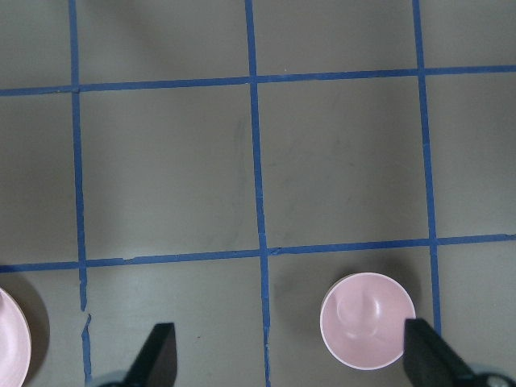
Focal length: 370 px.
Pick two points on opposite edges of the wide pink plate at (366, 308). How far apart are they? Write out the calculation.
Actual size ≈ 11.9 cm
Edge pixels: (350, 366), (380, 274)
Size in the image = sqrt((380 - 350)^2 + (366 - 274)^2) = 97 px
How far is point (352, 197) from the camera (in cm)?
51.3
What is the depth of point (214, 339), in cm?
50.4
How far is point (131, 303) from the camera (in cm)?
50.1
